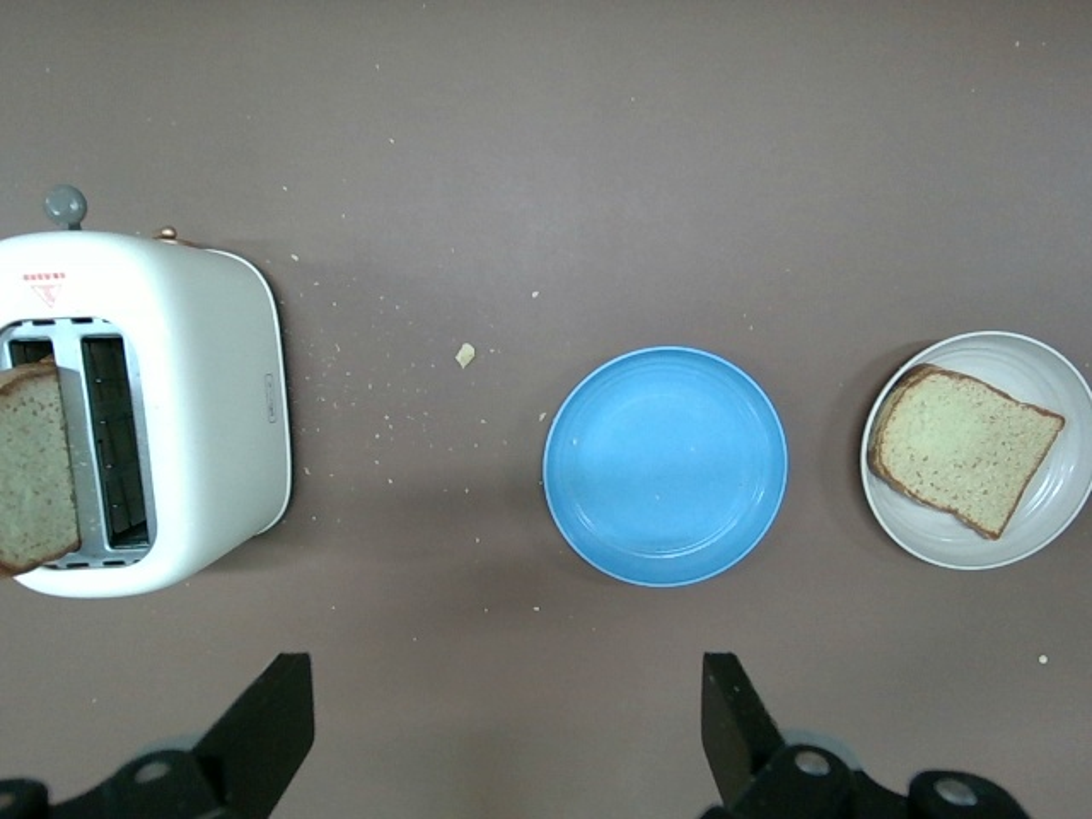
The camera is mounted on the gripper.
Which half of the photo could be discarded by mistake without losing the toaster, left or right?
Right.

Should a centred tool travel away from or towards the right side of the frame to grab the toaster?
Away from.

